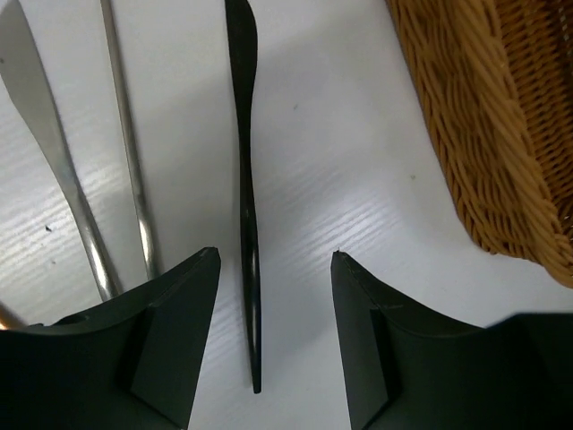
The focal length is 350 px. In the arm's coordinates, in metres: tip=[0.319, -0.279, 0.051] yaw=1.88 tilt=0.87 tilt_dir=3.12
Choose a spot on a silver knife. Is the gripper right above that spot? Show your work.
Silver knife: pixel (22, 73)
Going straight down, the gripper lands at: (250, 245)
Error right in the picture ≈ -0.097 m
Error up in the picture ≈ 0.074 m
Picture right, in the arm's axes = (cos(yaw), sin(yaw)) = (cos(1.88), sin(1.88)) = (-0.304, 0.953)
Picture up, in the arm's axes = (-sin(yaw), cos(yaw)) = (-0.953, -0.304)
Move = error right × picture right + error up × picture up = -0.097 × (-0.304, 0.953) + 0.074 × (-0.953, -0.304) = (-0.041, -0.115) m
Target = tip + move = (0.319, -0.279) + (-0.041, -0.115) = (0.278, -0.394) m
Distance to move = √((-0.041)² + (-0.115)²) = 0.122 m
Lined up (within 0.02 m)? 0.122 ≥ 0.02, so no
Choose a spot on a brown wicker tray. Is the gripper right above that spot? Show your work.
Brown wicker tray: pixel (490, 62)
Going straight down, the gripper lands at: (250, 245)
Error right in the picture ≈ 0.087 m
Error up in the picture ≈ 0.084 m
Picture right, in the arm's axes = (cos(yaw), sin(yaw)) = (cos(1.88), sin(1.88)) = (-0.304, 0.953)
Picture up, in the arm's axes = (-sin(yaw), cos(yaw)) = (-0.953, -0.304)
Move = error right × picture right + error up × picture up = 0.087 × (-0.304, 0.953) + 0.084 × (-0.953, -0.304) = (-0.106, 0.057) m
Target = tip + move = (0.319, -0.279) + (-0.106, 0.057) = (0.213, -0.222) m
Distance to move = √((-0.106)² + 0.057²) = 0.120 m
Lined up (within 0.02 m)? 0.120 ≥ 0.02, so no
